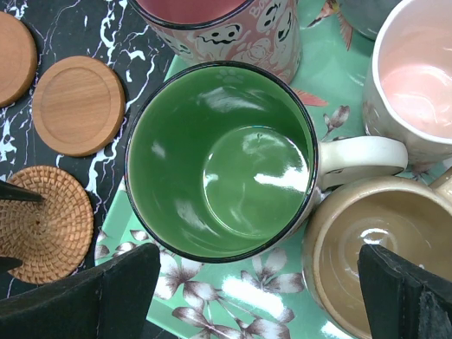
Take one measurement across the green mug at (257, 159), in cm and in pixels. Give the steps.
Physical size ~ 9.5 cm
Opposite edges: (202, 64), (297, 227)
Apparent size = sqrt((297 - 202)**2 + (227 - 64)**2) = 189 px
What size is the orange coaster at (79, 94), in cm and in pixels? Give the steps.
Physical size ~ 8.9 cm
Opposite edges: (78, 56), (78, 155)
Apparent size = 155 - 56 = 99 px
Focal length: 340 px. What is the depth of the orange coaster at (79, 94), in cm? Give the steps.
Depth = focal length * physical size / apparent size = 340 * 8.9 / 99 = 30.6 cm
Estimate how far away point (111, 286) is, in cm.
10.2
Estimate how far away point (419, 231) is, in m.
0.219
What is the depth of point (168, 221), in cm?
19.1
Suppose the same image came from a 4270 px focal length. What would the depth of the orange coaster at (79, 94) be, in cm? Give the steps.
Depth = focal length * physical size / apparent size = 4270 * 8.9 / 99 = 383.9 cm
